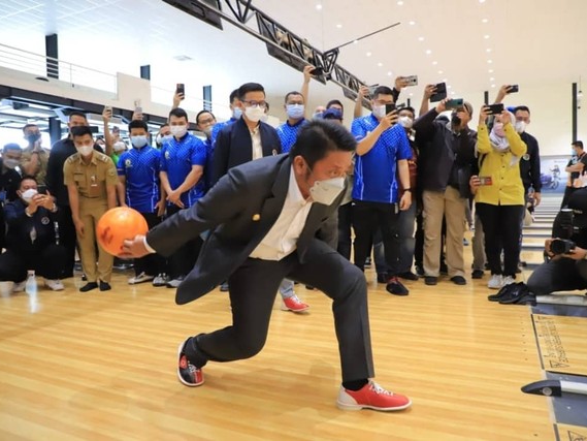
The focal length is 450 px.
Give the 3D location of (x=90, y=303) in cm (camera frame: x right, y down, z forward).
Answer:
(-165, 67, 365)

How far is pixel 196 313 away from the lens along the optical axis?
3.22 meters

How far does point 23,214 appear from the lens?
4.22 metres

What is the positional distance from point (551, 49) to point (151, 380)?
13310mm

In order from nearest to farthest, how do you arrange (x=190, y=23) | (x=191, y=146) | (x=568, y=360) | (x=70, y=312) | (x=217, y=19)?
(x=568, y=360) < (x=70, y=312) < (x=191, y=146) < (x=217, y=19) < (x=190, y=23)

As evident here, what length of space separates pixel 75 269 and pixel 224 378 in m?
4.08

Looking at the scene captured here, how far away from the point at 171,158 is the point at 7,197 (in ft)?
6.39

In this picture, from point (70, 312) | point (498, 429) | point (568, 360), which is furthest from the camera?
point (70, 312)

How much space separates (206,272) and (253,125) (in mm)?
1790

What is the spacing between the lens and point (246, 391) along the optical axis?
1949mm

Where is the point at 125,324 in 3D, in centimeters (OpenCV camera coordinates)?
(-112, 70, 300)

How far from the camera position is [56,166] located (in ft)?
14.4

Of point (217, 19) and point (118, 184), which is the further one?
point (217, 19)

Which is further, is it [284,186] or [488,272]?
[488,272]

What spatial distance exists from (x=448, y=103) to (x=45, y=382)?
3.25 metres

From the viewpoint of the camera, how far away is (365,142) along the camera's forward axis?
3414 millimetres

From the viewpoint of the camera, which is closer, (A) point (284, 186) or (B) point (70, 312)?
(A) point (284, 186)

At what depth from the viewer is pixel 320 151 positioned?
5.16ft

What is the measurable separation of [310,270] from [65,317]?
224 cm

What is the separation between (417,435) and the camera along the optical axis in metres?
1.56

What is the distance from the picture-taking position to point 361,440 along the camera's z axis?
5.04ft

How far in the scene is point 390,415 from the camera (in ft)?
5.60

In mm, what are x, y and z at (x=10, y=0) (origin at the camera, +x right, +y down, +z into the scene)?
(-5558, -4322, 8866)
